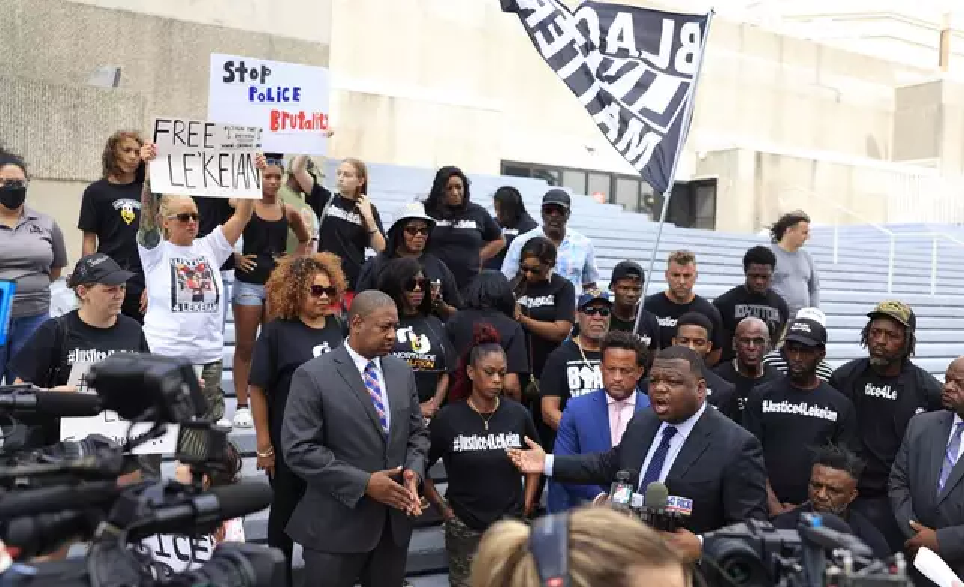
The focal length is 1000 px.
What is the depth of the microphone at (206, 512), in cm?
174.9
